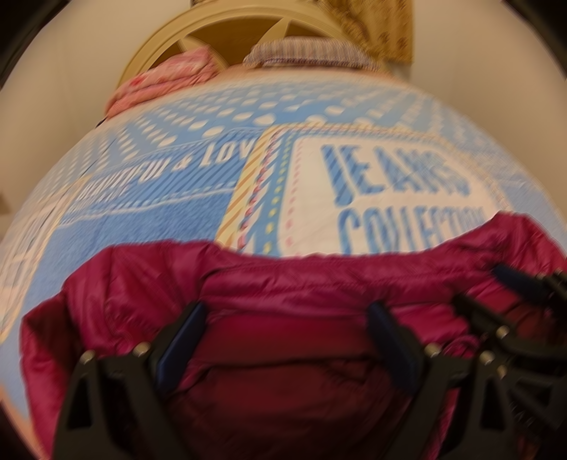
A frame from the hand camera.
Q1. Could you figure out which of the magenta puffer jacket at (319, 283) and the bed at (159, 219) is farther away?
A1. the bed

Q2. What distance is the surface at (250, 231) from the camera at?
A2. approx. 14.7 centimeters

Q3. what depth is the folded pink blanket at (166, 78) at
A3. approx. 65.1 centimeters

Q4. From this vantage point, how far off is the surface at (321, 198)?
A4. approx. 16.6 centimeters

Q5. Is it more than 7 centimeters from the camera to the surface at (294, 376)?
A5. yes

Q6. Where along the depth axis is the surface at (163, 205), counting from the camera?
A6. approx. 17.2 centimeters

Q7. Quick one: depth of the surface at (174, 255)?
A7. approx. 11.0 centimeters

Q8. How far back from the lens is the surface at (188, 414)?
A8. approx. 7.1 centimeters

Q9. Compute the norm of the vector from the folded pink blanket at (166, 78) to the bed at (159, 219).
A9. approx. 96.9 centimeters

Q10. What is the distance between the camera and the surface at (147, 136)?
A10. approx. 31.4 centimeters

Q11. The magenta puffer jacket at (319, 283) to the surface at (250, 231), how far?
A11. approx. 6.7 centimeters

